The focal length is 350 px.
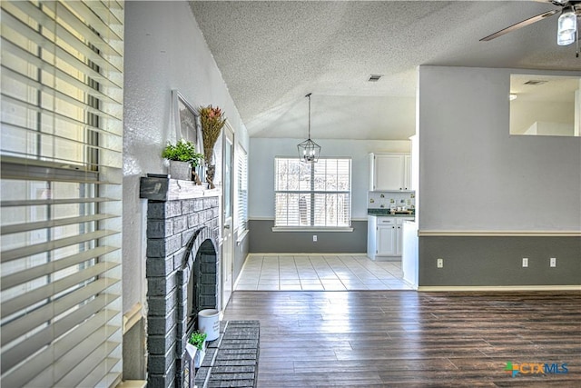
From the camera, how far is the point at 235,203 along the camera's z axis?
5.29 meters

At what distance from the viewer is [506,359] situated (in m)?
2.85

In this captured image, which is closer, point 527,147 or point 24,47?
point 24,47

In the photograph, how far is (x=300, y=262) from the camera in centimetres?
690

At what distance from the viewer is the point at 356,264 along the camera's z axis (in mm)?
6695

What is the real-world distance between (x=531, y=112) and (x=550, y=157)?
1.92 metres

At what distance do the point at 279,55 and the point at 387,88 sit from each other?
2.76m

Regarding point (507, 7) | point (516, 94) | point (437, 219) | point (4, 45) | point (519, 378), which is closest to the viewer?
point (4, 45)

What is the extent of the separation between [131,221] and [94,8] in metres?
0.78

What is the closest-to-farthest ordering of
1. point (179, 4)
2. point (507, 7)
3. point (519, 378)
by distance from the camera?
point (179, 4)
point (519, 378)
point (507, 7)

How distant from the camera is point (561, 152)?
497 centimetres

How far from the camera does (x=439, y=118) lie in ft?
15.9

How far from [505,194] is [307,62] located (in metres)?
3.36

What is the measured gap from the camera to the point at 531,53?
4.40m

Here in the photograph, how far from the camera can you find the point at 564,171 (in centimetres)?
496

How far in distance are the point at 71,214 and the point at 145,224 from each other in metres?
0.55

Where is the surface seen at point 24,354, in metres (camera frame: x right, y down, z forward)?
(-0.57, 0.34, 0.74)

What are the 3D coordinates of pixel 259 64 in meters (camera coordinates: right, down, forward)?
(-0.34, -1.39, 3.72)

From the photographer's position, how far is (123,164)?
1.31 m

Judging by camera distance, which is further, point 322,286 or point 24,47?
point 322,286

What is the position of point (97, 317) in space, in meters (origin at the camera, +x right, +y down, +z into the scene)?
(-0.59, 0.38, 1.06)

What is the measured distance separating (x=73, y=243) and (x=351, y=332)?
2976 millimetres

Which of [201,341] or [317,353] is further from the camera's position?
[317,353]
